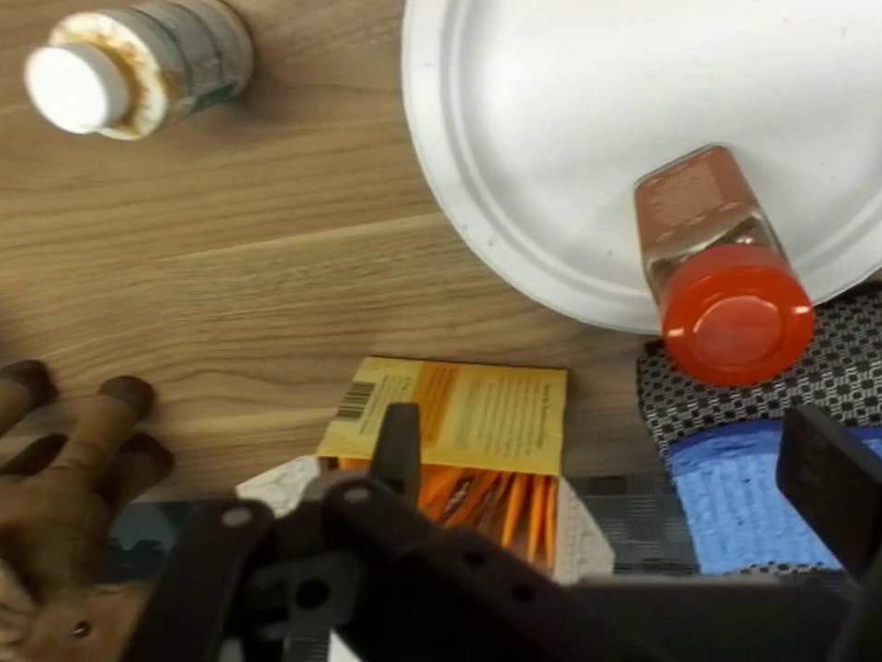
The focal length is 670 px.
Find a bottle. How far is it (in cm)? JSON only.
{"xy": [723, 281], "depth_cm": 19.6}
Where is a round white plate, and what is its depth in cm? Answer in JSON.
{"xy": [564, 93], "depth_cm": 27.8}
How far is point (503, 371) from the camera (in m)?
0.350
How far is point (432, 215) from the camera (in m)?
0.320
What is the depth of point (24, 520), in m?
0.326
